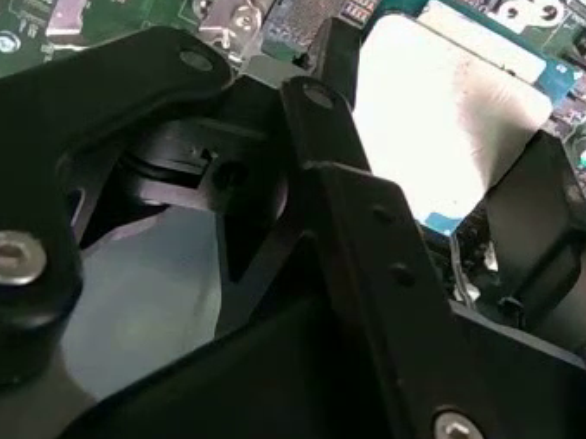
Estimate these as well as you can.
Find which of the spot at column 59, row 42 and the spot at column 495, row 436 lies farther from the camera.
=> The spot at column 59, row 42
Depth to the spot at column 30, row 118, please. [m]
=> About 0.084 meters
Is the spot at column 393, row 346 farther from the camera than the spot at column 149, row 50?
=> No
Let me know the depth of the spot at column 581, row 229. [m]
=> About 0.122 meters
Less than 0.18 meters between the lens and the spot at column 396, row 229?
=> Yes
